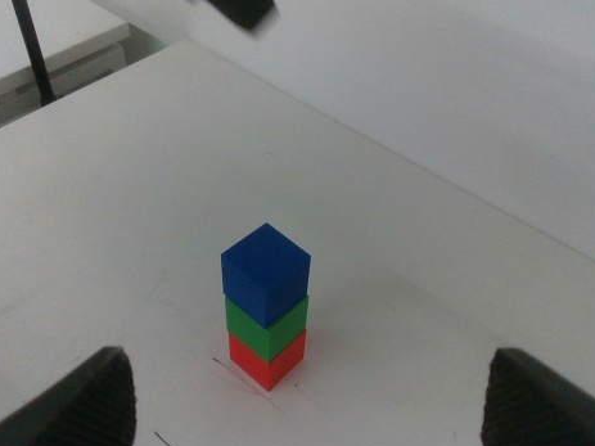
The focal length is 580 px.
(1) Not the length, the width: how wide is the blue cube at (266, 264)? Round it. Tell me briefly.
Solution: Probably around 7 centimetres.
(2) Need the closer of the blue cube at (266, 264) and the dark rod to the camera. Tell me briefly.
Solution: The blue cube is in front.
(3) Can you tell how far the green cube at (266, 341) is from the camera? Round it. Tell me briefly.
Solution: The green cube at (266, 341) sits about 47 centimetres away.
(4) Between the green cube at (266, 341) and the dark rod at (46, 84), how far is it? Round it. Tell me briefly.
Solution: Estimated: 61 centimetres.
